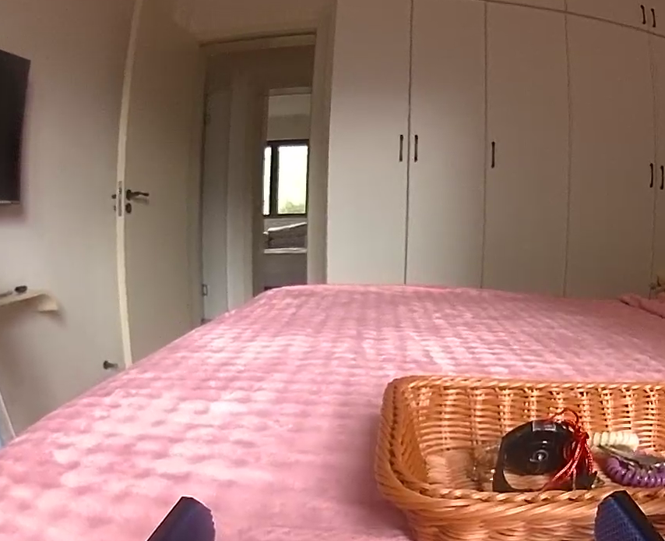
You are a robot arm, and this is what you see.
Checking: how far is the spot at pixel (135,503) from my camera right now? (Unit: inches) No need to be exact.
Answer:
Roughly 11 in.
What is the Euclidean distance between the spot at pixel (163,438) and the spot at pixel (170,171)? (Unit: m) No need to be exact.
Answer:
Roughly 2.47 m.
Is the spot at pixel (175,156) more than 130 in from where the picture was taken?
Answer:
No.
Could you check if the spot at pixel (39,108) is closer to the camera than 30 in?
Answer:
No.
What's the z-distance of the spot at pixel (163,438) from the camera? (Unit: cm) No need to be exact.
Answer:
Roughly 39 cm.
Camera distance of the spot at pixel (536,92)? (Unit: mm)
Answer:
Roughly 2024 mm.
